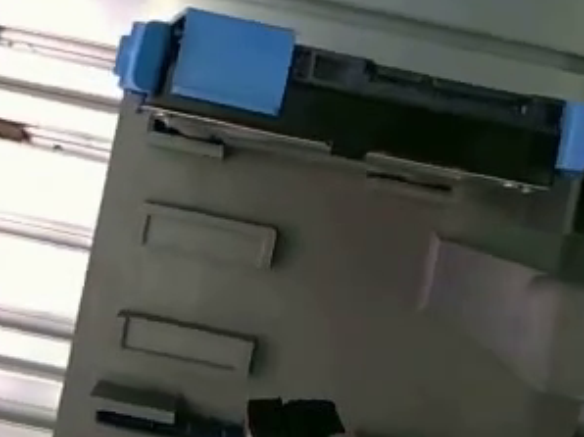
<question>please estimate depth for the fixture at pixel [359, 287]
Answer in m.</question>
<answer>0.336</answer>
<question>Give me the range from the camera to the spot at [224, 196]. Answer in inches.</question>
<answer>12.9</answer>
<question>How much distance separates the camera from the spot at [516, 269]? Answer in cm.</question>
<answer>22.9</answer>
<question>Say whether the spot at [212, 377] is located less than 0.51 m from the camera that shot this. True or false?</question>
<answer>true</answer>
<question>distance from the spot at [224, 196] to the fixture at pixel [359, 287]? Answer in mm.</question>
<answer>69</answer>
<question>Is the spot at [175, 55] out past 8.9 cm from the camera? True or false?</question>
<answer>true</answer>
